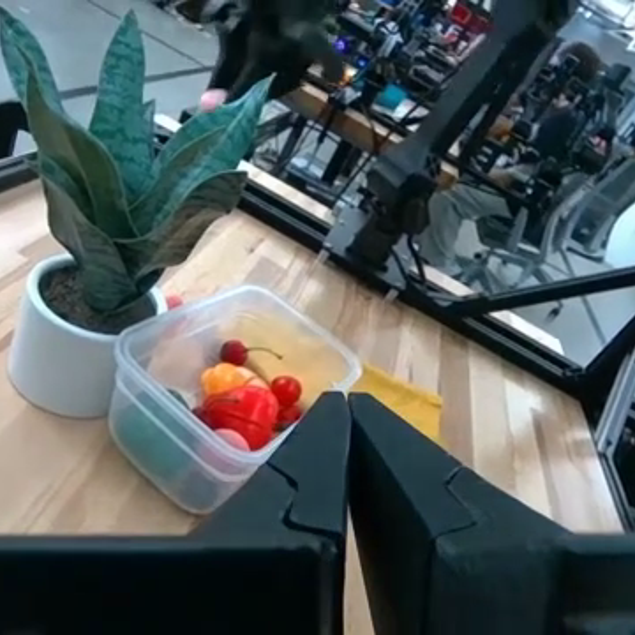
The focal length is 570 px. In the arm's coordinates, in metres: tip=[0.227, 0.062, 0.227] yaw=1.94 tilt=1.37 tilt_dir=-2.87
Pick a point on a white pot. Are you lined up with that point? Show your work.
White pot: pixel (62, 355)
Going straight down, the gripper lands: below the image
Gap right in the image ≈ -0.090 m
Gap up in the image ≈ 0.212 m
Image right, in the arm's axes = (cos(yaw), sin(yaw)) = (cos(1.94), sin(1.94)) = (-0.361, 0.933)
Image up, in the arm's axes = (-sin(yaw), cos(yaw)) = (-0.933, -0.361)
Move = gap right × image right + gap up × image up = -0.090 × (-0.361, 0.933) + 0.212 × (-0.933, -0.361) = (-0.165, -0.161) m
Goal = tip + move = (0.227, 0.062) + (-0.165, -0.161) = (0.062, -0.099) m
Length of the move = √((-0.165)² + (-0.161)²) = 0.231 m
Lined up (within 0.02 m)? 0.231 ≥ 0.02, so no
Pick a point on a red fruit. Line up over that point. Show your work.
Red fruit: pixel (286, 387)
Going straight down, the gripper lands: below the image
Gap right in the image ≈ 0.070 m
Gap up in the image ≈ 0.280 m
Image right, in the arm's axes = (cos(yaw), sin(yaw)) = (cos(1.94), sin(1.94)) = (-0.361, 0.933)
Image up, in the arm's axes = (-sin(yaw), cos(yaw)) = (-0.933, -0.361)
Move = gap right × image right + gap up × image up = 0.070 × (-0.361, 0.933) + 0.280 × (-0.933, -0.361) = (-0.287, -0.036) m
Goal = tip + move = (0.227, 0.062) + (-0.287, -0.036) = (-0.060, 0.026) m
Length of the move = √((-0.287)² + (-0.036)²) = 0.289 m
Lined up already (within 0.02 m)? 0.289 ≥ 0.02, so no
